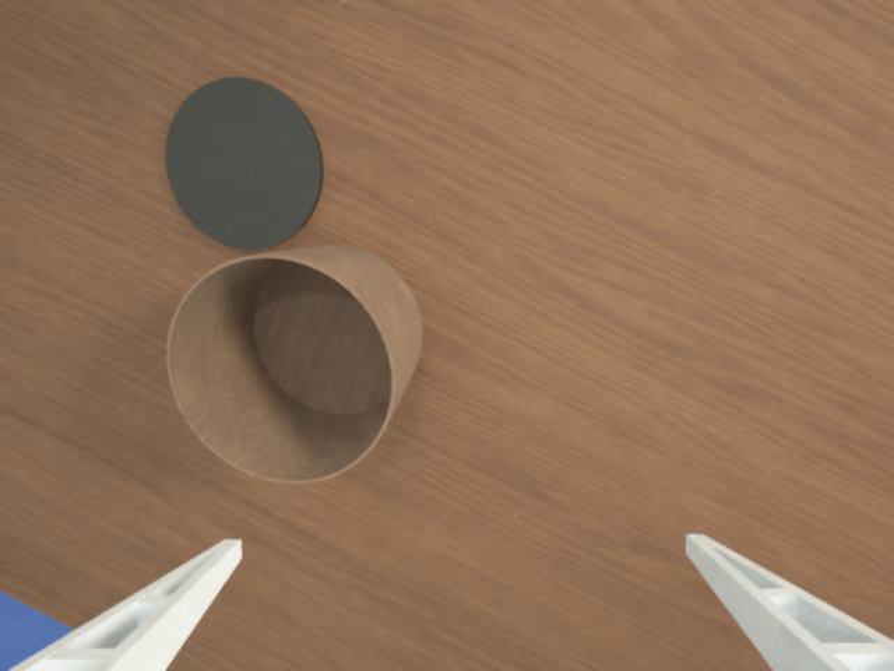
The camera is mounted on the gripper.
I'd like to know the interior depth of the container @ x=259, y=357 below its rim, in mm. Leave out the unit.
74
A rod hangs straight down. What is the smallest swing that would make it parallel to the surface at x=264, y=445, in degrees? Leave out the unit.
2
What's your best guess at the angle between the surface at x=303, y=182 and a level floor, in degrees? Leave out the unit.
0
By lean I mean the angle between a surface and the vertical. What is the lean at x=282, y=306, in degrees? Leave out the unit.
90
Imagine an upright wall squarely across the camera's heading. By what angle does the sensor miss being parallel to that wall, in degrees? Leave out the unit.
74
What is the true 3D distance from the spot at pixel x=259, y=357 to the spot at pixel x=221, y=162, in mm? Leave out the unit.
111
